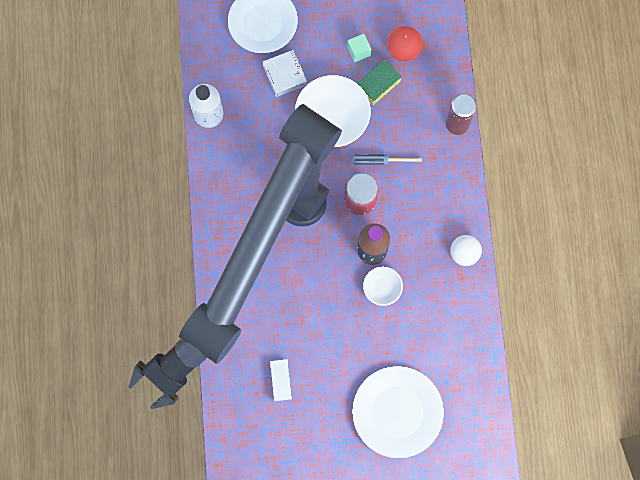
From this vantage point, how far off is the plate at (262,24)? 2.73m or so.
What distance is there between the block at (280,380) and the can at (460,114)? Looks like 0.68m.
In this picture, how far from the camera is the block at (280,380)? Looks like 2.53m.
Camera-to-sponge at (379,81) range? It's about 2.67m away.
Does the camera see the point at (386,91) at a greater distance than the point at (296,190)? Yes
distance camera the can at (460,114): It's about 2.55m away.
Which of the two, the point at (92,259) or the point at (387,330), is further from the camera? The point at (92,259) lies farther out.
